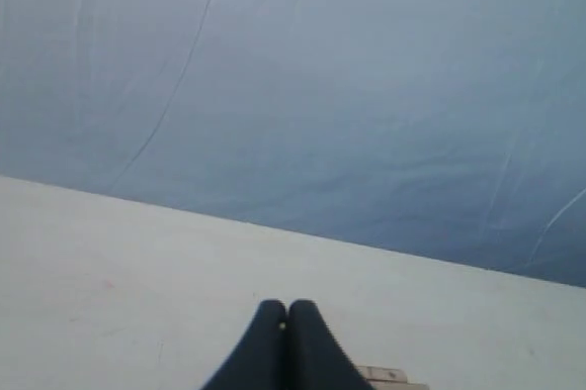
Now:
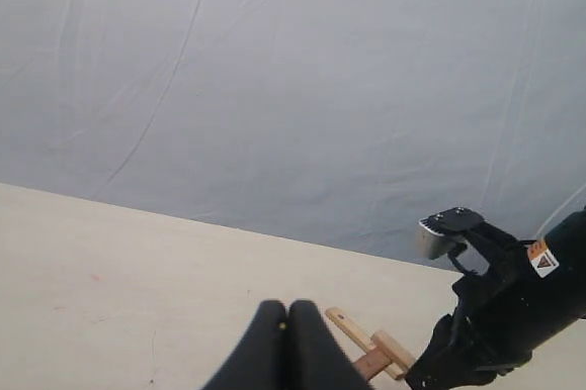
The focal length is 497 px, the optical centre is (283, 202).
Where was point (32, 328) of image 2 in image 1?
[49, 342]
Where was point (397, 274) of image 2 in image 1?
[404, 270]
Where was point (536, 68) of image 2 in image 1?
[565, 55]
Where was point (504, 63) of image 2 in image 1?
[531, 50]
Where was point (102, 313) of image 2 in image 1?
[114, 324]
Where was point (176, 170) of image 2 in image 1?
[191, 157]
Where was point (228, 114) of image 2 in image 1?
[242, 103]
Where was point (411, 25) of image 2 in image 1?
[434, 11]
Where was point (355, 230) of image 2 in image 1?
[368, 216]
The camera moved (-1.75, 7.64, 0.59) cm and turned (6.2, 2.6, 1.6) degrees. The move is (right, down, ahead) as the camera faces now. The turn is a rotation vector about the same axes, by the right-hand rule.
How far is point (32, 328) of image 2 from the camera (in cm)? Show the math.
Same point in image 1: (49, 342)
Lens distortion: small
Without the rotation = (49, 342) rotated by (-6.2, -2.6, -1.6) degrees = (16, 414)
Disparity in y = 414 - 328 = 86 px
Pixels from centre = 414 - 202 = 212 px
Depth = (focal length · move down - pixels from centre · move ahead) / disparity = (497 · 7.64 - 212 · 0.59) / 86 = (3797.08 - 125.08) / 86 = 3672 / 86 = 42.7 cm
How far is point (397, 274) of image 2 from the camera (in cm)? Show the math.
Same point in image 1: (404, 270)
Lens distortion: small
Without the rotation = (404, 270) rotated by (-6.2, -2.6, -1.6) degrees = (385, 322)
Disparity in y = 322 - 274 = 48 px
Pixels from centre = 322 - 202 = 120 px
Depth = (focal length · move down - pixels from centre · move ahead) / disparity = (497 · 7.64 - 120 · 0.59) / 48 = (3797.08 - 70.8) / 48 = 3726.28 / 48 = 77.6 cm
